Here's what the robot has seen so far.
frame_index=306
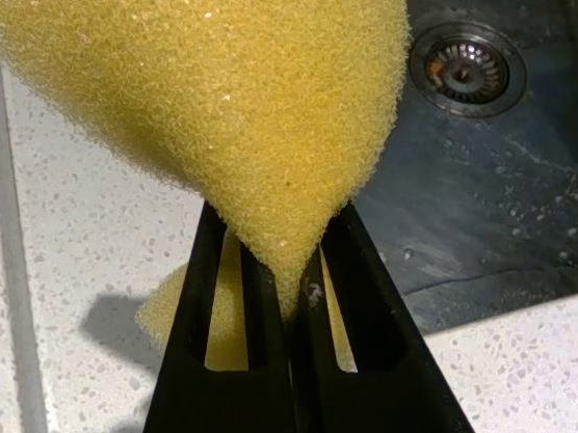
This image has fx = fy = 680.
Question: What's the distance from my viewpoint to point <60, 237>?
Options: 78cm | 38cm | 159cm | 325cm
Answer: 38cm

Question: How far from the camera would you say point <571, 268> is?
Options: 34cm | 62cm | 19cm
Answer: 62cm

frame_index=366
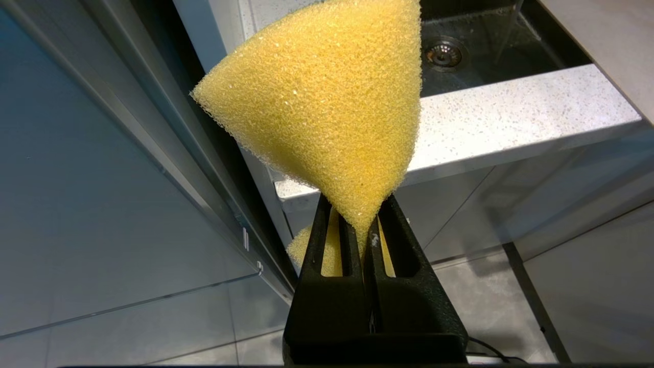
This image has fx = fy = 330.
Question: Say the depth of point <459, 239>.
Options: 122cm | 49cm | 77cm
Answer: 77cm

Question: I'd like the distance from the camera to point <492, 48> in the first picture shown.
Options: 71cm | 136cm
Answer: 71cm

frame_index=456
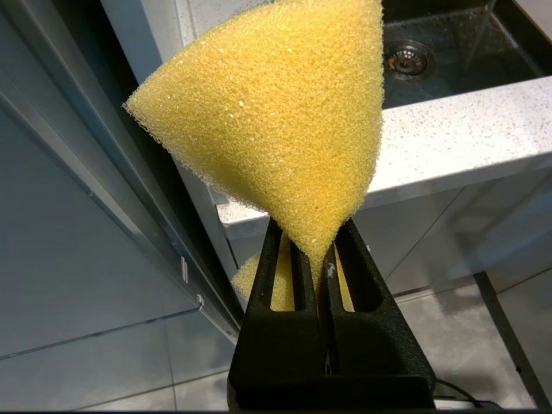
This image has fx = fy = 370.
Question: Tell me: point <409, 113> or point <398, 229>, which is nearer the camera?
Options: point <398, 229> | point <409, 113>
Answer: point <409, 113>

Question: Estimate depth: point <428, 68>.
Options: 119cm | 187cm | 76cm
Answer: 76cm

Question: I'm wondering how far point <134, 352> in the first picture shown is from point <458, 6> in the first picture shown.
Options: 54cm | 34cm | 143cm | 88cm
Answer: 54cm

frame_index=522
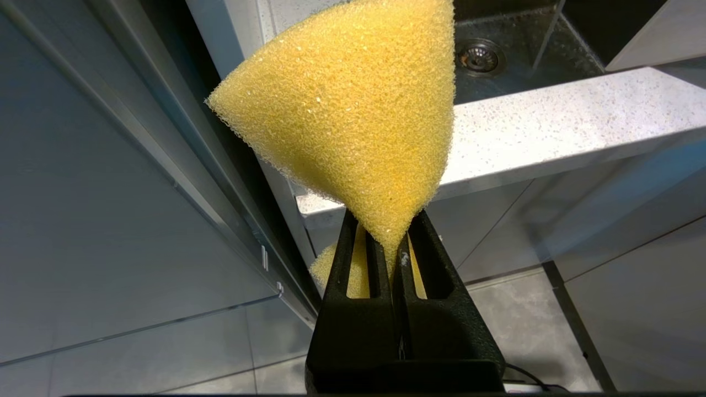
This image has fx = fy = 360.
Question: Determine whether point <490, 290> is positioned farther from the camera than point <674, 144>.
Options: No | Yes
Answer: Yes

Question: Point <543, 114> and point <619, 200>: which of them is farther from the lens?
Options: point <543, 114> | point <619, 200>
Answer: point <619, 200>

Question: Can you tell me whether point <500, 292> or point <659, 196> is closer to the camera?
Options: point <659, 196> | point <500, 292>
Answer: point <659, 196>

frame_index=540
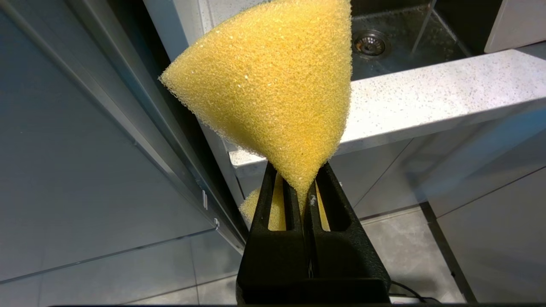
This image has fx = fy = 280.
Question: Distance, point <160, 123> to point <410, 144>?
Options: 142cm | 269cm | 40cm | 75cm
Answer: 40cm

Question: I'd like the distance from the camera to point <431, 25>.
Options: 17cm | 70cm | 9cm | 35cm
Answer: 70cm

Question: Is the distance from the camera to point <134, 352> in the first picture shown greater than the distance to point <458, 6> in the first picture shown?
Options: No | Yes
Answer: No

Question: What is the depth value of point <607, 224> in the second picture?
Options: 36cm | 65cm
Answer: 65cm

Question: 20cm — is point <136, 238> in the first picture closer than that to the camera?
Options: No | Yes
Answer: No

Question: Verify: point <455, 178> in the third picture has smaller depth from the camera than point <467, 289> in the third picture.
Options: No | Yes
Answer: Yes

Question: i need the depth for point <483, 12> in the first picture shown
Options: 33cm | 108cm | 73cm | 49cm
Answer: 73cm

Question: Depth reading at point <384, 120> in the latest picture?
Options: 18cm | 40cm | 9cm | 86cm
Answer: 40cm

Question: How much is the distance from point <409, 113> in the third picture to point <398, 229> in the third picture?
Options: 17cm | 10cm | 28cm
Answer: 17cm

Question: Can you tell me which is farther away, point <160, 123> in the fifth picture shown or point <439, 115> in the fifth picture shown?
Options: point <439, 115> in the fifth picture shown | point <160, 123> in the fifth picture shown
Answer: point <439, 115> in the fifth picture shown

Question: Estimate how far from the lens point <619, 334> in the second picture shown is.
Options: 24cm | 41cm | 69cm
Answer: 69cm

